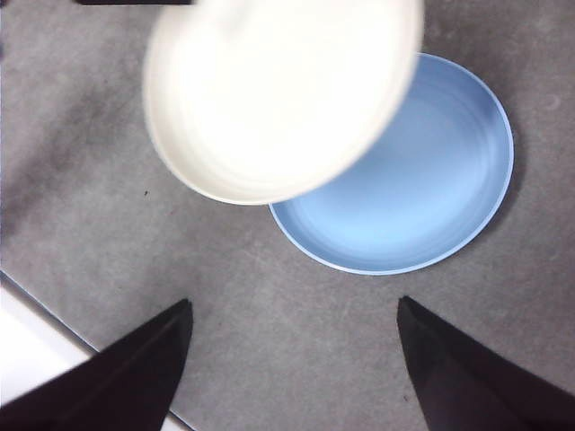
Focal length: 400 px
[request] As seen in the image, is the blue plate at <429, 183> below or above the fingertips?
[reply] Above
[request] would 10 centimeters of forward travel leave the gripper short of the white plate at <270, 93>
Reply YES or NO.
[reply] YES
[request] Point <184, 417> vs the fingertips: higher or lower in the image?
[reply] Lower
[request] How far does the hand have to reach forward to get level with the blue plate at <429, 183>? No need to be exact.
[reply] 21 centimeters
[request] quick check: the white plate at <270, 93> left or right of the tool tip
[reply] Left
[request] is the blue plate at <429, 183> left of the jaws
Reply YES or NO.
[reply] NO
